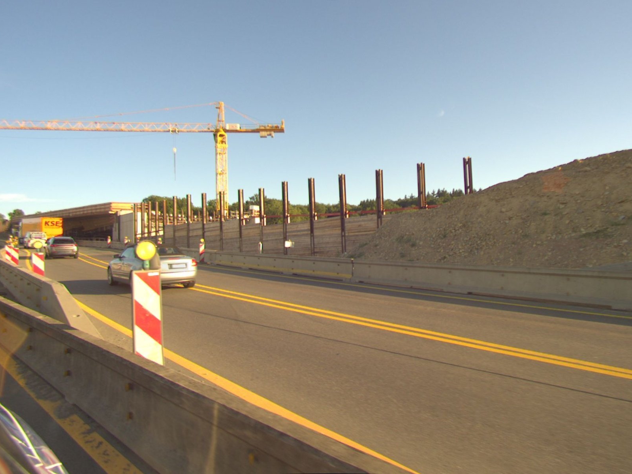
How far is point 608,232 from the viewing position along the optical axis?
12.6m

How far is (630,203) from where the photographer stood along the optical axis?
43.5 ft

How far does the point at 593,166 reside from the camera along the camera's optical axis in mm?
16392

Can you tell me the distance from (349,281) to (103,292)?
7.67 metres

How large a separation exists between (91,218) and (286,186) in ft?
154

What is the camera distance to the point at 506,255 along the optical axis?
14.1 meters

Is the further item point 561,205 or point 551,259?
point 561,205

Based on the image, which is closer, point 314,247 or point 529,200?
point 529,200

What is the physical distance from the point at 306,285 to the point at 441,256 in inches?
245

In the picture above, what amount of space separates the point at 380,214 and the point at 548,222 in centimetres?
1259

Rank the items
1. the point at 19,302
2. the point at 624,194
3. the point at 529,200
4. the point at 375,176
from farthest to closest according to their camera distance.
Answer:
the point at 375,176 → the point at 529,200 → the point at 624,194 → the point at 19,302

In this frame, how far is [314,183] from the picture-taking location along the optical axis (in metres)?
31.0

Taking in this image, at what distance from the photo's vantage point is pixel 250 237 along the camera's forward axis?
3575cm

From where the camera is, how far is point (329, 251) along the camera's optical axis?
29.2 meters

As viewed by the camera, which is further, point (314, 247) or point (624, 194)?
point (314, 247)

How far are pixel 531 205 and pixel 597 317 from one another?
990 cm

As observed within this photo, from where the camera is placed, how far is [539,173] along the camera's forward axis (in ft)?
59.5

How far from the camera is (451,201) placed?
19.6 meters

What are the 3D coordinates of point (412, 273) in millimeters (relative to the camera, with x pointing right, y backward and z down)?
(2945, -11900, 1091)

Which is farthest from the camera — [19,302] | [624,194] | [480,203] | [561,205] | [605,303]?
[480,203]

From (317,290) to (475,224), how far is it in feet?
28.7

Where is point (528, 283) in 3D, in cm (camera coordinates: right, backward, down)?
(517, -936, 111)

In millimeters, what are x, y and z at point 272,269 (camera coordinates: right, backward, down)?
(-1957, -18045, 1426)
